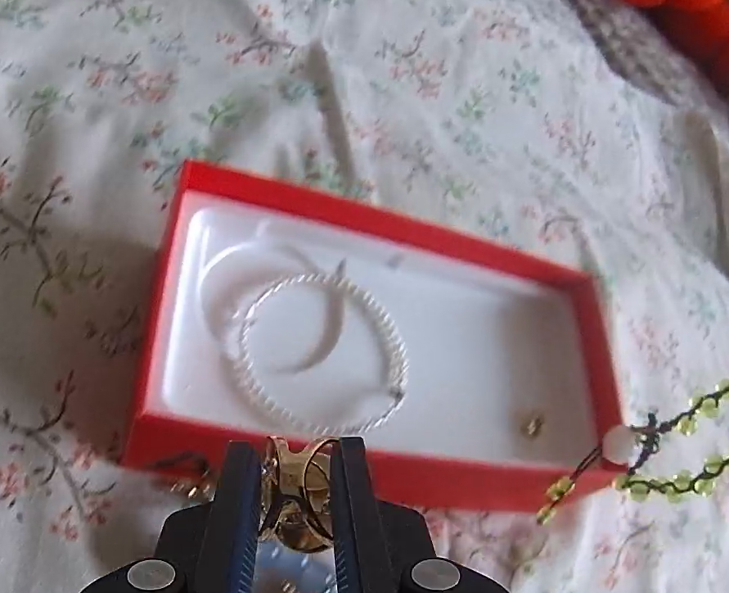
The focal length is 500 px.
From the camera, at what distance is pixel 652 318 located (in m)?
0.375

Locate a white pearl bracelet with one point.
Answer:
[326,352]

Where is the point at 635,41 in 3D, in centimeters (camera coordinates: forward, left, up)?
(66.6, -35.3, 32.1)

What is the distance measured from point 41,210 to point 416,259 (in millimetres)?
149

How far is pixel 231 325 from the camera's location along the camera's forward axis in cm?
19.6

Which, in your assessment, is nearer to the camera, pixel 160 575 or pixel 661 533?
pixel 160 575

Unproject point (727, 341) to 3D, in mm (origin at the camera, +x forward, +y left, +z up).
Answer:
(415, -289, -35)

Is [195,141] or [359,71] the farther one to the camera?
[359,71]

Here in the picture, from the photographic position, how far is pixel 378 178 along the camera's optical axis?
30.8 cm

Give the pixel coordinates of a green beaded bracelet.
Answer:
(719, 430)

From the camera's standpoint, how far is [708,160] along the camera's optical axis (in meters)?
0.531

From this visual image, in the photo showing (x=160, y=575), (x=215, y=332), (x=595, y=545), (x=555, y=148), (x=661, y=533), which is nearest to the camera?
(x=160, y=575)

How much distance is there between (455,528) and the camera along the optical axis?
0.746ft

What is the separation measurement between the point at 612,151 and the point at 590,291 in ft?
0.967

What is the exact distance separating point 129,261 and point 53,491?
0.096m

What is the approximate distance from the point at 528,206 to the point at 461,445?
201mm

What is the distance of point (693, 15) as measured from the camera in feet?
2.349

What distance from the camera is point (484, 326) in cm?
23.9

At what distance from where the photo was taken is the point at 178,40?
0.325 meters

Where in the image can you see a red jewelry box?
(384, 463)
